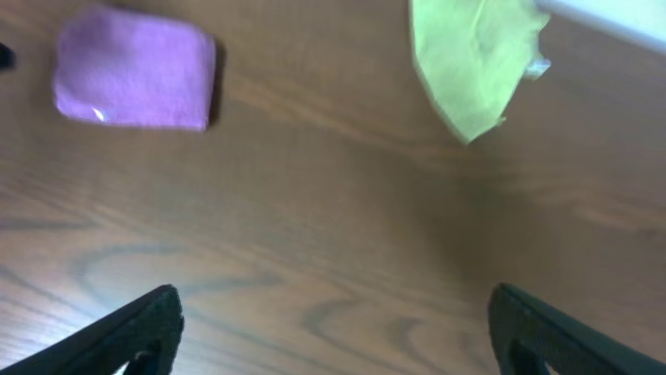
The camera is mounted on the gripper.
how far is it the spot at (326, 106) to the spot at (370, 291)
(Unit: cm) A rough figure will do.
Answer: About 22cm.
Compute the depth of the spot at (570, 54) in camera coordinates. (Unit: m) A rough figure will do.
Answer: About 0.52m.
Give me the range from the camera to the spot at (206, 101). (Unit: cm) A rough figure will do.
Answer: About 37cm.
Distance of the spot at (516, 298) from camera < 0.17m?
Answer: Yes.
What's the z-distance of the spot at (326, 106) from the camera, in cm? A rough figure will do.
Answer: About 42cm.
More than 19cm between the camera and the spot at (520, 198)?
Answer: Yes.
